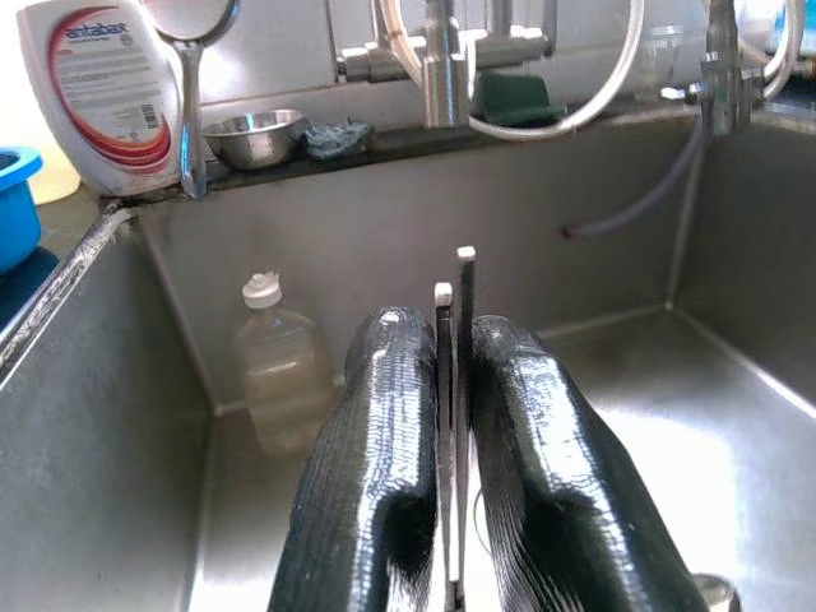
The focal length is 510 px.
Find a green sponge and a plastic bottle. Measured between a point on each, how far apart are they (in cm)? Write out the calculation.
Green sponge: at (508, 101), depth: about 47.3 cm
Plastic bottle: at (100, 73), depth: about 35.4 cm
Gap across the image: about 30.8 cm
Depth gap = 47.3 - 35.4 = 11.9 cm
Straight-line distance = sqrt(gap across the image^2 + depth gap^2) = sqrt(30.8^2 + 11.9^2) = 33.0 cm
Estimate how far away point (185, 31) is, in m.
0.384
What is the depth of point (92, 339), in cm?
29.1
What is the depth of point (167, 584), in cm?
31.6
